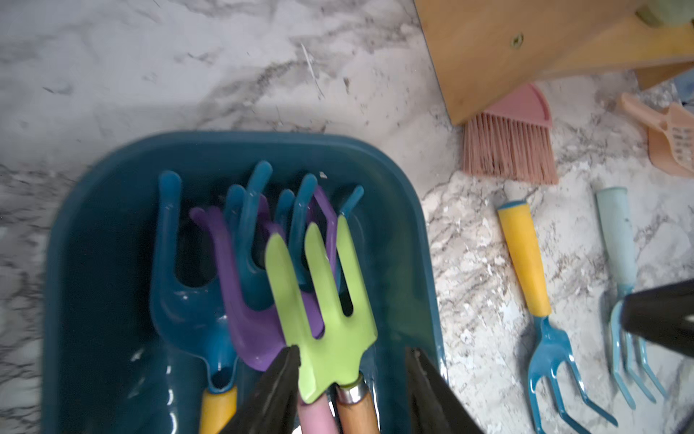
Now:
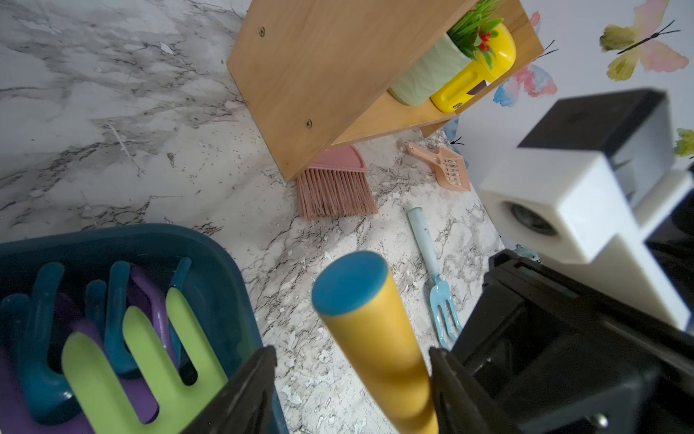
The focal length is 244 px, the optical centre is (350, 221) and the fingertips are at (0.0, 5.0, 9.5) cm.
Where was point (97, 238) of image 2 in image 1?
[298, 142]
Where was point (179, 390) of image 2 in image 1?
[340, 316]
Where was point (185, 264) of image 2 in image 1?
[358, 192]
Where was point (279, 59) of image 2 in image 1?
out of view
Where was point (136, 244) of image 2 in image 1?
[322, 161]
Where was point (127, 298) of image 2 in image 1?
[307, 215]
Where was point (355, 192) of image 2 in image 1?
[534, 152]
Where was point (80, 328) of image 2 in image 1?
[275, 232]
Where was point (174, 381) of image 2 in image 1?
[337, 306]
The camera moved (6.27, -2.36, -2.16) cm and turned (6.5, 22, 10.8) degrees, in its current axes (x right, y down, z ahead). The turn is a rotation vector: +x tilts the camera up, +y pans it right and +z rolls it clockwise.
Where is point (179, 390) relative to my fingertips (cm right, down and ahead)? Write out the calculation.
Same point in image 1: (340, 316)
Lens distortion: small
With the camera's turn undone = (340, 316) rotated by (-6.5, -22, -10.8) degrees = (261, 369)
Parallax in x = 261 - 179 = 82 px
Pixels from centre = 261 - 350 = -89 px
Depth = (focal length * move right - pixels from centre * move ahead) / parallax = (244 * 6.27 - (-89) * (-2.16)) / 82 = (1529.88 - 192.24) / 82 = 1337.64 / 82 = 16.3 cm
Right of the camera ≈ -11.5 cm
Down from the camera ≈ 10.6 cm
From the fingertips = (right, down, depth) - fingertips = (-11.5, 10.6, 16.3) - (0.0, 5.0, 9.5) = (-11.5, 5.6, 6.8) cm
Between the fingers? no
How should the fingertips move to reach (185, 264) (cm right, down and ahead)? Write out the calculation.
Same point in image 1: (358, 192)
Lens distortion: small
With the camera's turn undone = (358, 192) rotated by (-6.5, -22, -10.8) degrees = (258, 227)
Parallax in x = 258 - 185 = 73 px
Pixels from centre = 258 - 350 = -92 px
Depth = (focal length * move right - pixels from centre * move ahead) / parallax = (244 * 6.27 - (-92) * (-2.16)) / 73 = (1529.88 - 198.72) / 73 = 1331.16 / 73 = 18.2 cm
Right of the camera ≈ -12.3 cm
Down from the camera ≈ 3.0 cm
From the fingertips = (right, down, depth) - fingertips = (-12.3, 3.0, 18.2) - (0.0, 5.0, 9.5) = (-12.3, -2.0, 8.7) cm
Between the fingers? no
